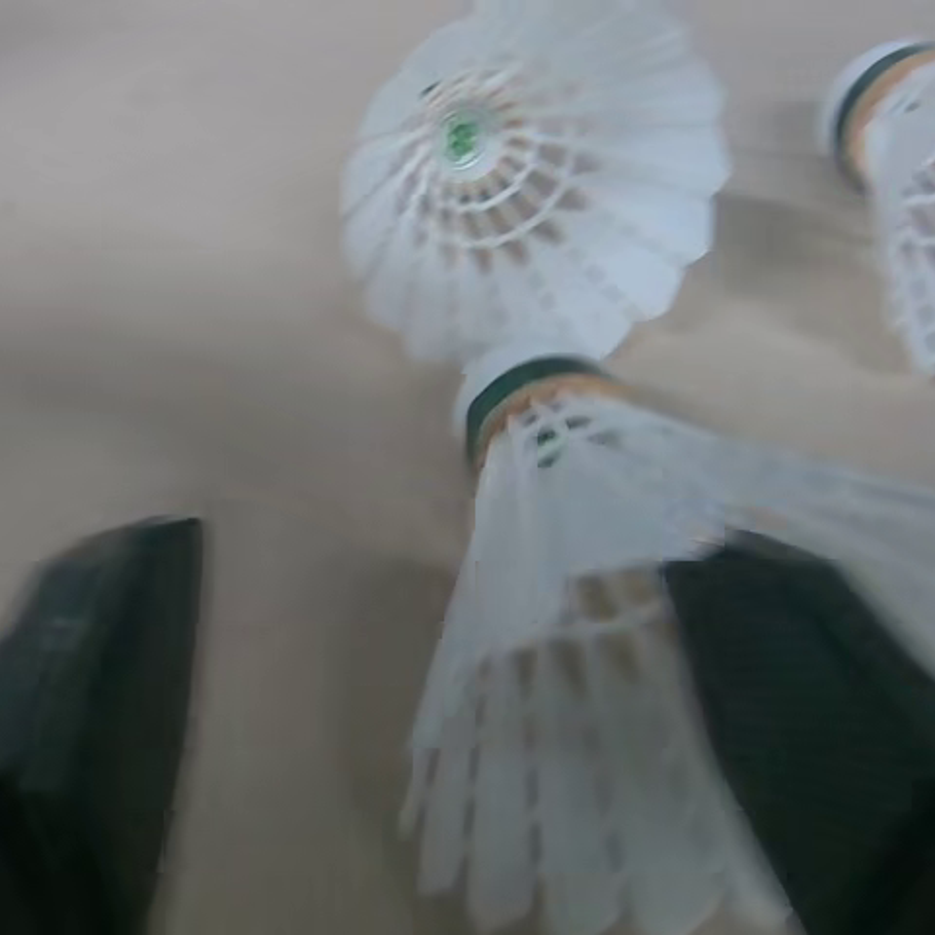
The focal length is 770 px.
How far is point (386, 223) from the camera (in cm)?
16.9
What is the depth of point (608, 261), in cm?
16.1
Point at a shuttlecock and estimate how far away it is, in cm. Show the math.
Position in the image: (534, 174)
Opposite edges: (343, 180), (723, 180)
Apparent size = 723 - 343 = 380 px
Physical size: about 7.9 cm
Depth = focal length * physical size / apparent size = 770 * 7.9 / 380 = 16.0 cm
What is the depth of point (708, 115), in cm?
15.2
